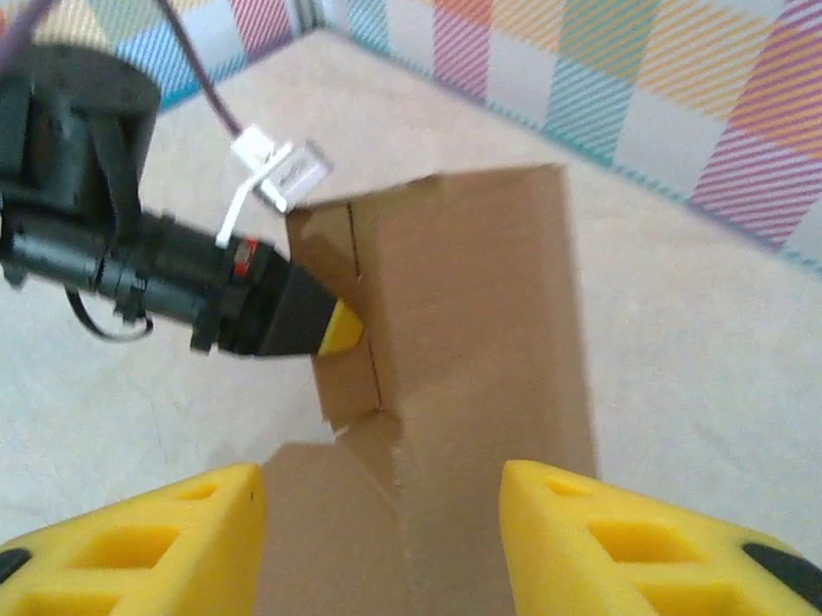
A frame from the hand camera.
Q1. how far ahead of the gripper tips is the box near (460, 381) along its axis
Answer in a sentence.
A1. Looking down the gripper's axis, the fingertips are behind the box by 5.6 centimeters.

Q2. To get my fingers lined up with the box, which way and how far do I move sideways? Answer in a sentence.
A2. The sideways correction needed to align the end effector with the box is 2.2 centimeters right.

